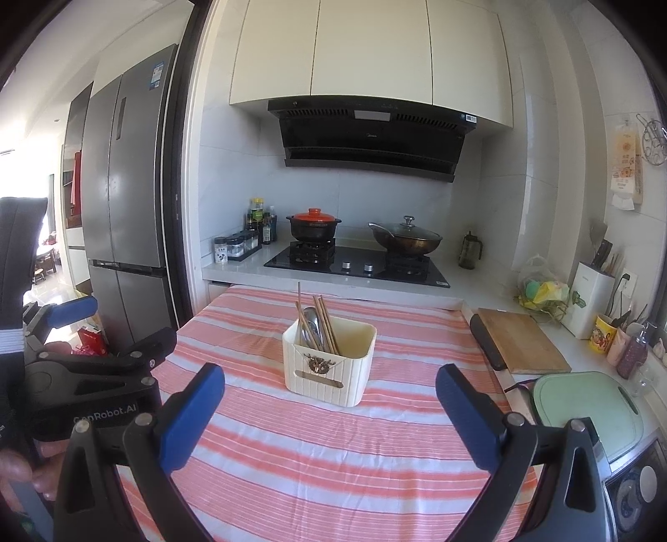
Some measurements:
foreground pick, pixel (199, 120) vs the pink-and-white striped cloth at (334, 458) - the pink-and-white striped cloth at (334, 458)
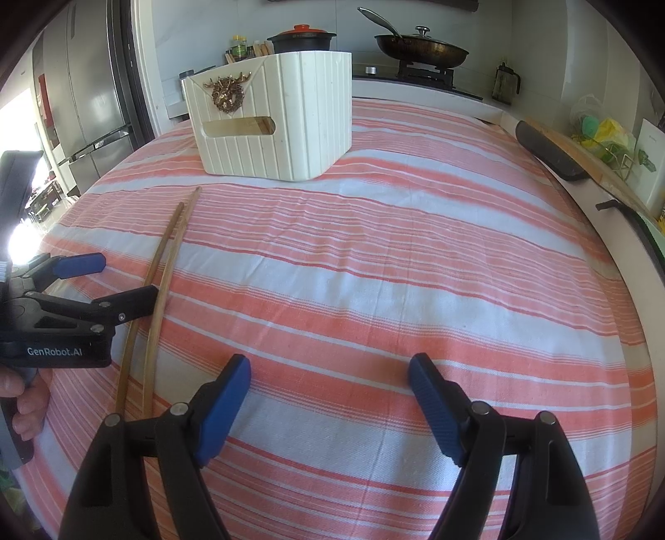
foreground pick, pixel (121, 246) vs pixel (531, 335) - pixel (531, 335)
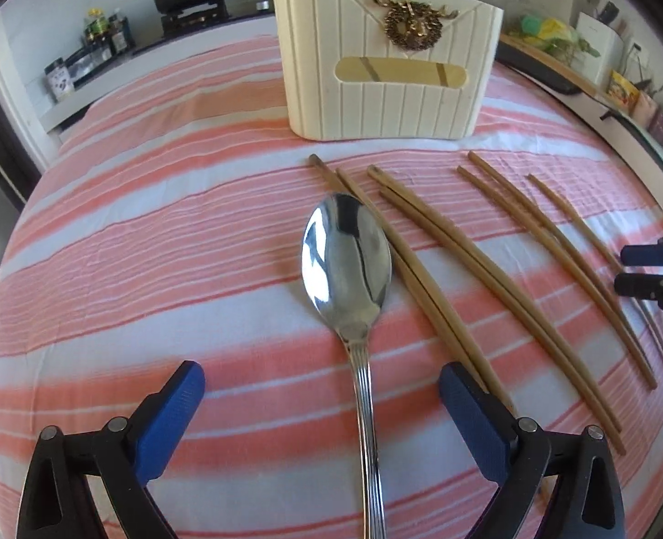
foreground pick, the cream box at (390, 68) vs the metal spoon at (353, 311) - the metal spoon
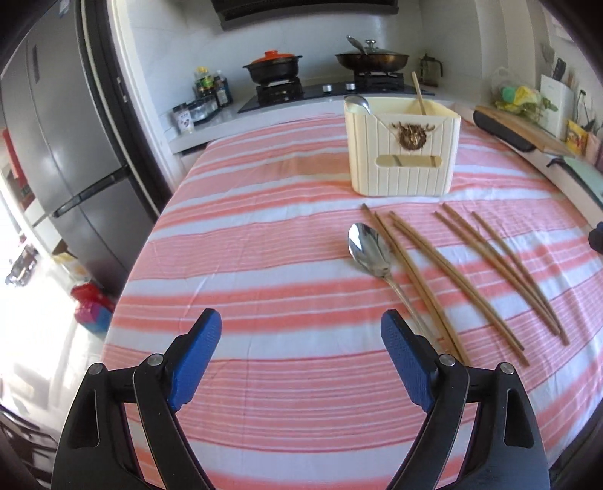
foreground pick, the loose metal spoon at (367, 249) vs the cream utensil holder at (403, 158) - the loose metal spoon
